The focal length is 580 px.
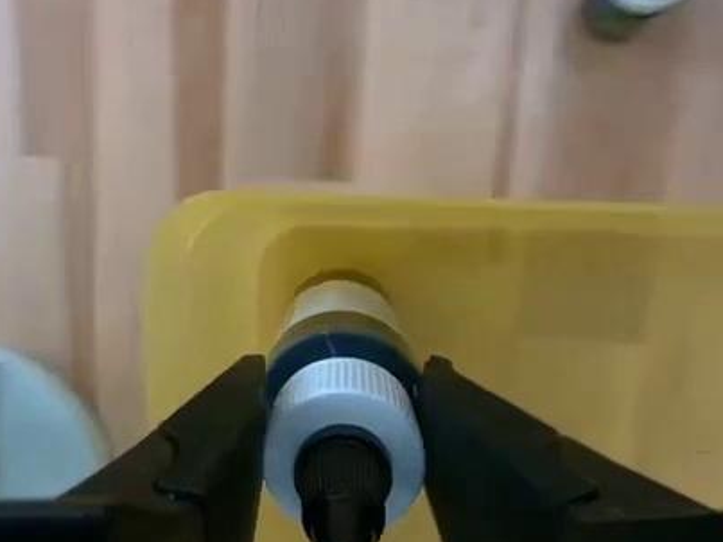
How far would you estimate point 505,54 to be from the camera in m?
0.182

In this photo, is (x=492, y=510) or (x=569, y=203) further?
(x=569, y=203)

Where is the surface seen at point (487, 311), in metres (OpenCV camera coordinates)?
(0.039, 0.013, 0.189)

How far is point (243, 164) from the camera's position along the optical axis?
191mm

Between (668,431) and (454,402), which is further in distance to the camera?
(668,431)

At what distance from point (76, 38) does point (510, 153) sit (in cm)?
14.8

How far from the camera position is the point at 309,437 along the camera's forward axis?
9.2 cm

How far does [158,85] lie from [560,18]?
12.7 cm

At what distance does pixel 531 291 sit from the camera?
18.7cm

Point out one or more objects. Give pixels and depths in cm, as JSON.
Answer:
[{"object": "white ribbed cap", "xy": [284, 408], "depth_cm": 9.4}]

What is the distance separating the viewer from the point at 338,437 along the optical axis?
9.1 cm

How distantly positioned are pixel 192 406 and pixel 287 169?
0.123 meters

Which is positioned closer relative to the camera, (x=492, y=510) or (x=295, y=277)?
(x=492, y=510)

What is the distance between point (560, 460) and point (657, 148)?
0.144 meters

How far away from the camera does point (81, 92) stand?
0.190 meters

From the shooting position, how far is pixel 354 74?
0.611 feet

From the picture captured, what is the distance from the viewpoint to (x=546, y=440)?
0.074m

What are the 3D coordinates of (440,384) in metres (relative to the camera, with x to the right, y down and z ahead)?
(0.012, 0.018, 0.092)
